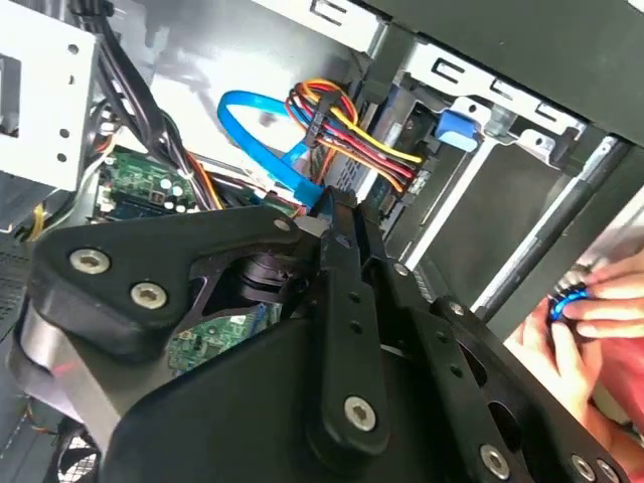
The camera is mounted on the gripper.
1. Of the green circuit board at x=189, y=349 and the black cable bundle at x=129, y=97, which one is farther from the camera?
The green circuit board
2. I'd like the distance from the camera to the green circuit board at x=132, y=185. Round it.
31 centimetres
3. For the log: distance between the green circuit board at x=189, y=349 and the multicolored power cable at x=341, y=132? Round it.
32 centimetres
